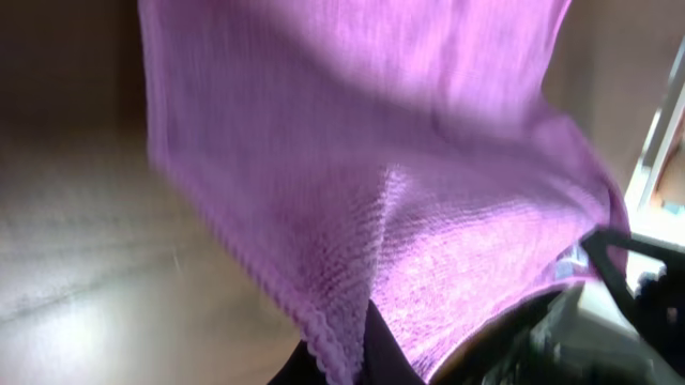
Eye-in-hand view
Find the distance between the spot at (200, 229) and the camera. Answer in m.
0.137 metres
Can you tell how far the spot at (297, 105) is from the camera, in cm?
13.8 centimetres
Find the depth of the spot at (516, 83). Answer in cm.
24.5 centimetres
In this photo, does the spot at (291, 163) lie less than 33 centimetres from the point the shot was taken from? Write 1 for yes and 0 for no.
1
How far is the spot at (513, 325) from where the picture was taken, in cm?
42.9 centimetres
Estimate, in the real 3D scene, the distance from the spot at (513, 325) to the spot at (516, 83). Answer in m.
0.317 metres
